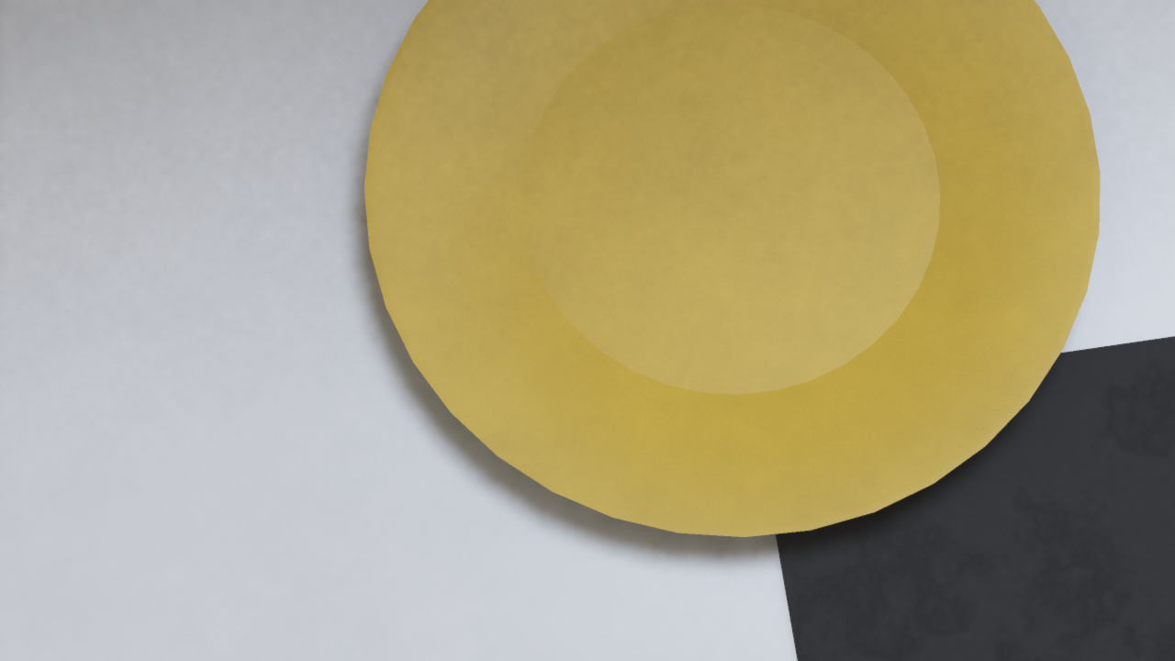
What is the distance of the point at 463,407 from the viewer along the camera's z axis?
1008mm

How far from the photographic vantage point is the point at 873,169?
3.436ft

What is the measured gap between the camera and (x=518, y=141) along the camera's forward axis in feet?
3.45

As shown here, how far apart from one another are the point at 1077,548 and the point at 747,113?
18.9 cm

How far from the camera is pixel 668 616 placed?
1.00 m

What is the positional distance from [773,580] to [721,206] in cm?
13.2

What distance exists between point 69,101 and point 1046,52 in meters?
0.34

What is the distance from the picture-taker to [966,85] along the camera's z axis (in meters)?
1.05

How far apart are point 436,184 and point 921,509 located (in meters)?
0.20

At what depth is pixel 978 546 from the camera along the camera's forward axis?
39.67 inches

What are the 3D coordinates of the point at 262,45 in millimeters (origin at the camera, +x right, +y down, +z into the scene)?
(-115, -101, 1071)

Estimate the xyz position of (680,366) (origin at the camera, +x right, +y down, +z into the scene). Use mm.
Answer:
(32, 12, 1025)

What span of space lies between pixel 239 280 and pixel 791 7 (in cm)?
21.6

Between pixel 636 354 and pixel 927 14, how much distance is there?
6.29 inches

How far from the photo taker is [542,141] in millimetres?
1052

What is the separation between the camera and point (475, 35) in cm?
105.6

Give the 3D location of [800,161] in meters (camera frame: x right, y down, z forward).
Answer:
(0.074, -0.059, 1.049)

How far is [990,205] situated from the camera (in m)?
1.04
